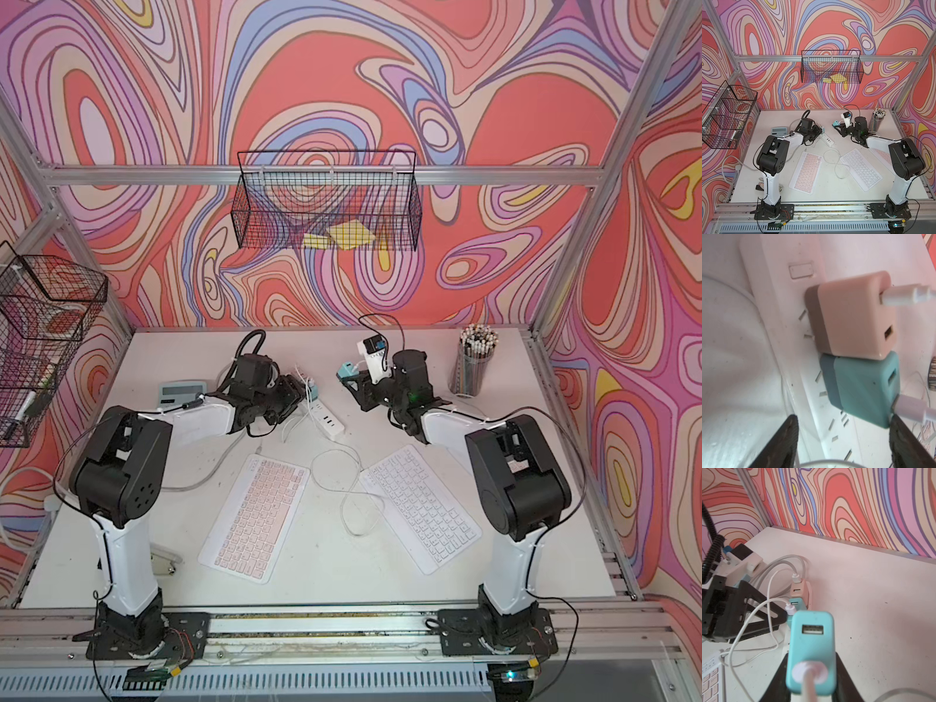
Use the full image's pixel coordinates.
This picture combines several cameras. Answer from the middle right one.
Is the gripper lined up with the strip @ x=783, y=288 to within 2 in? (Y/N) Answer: N.
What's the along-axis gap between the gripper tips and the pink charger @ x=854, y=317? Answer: Still 1.4 cm.
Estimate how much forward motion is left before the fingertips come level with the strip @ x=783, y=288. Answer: Close to 2.9 cm.
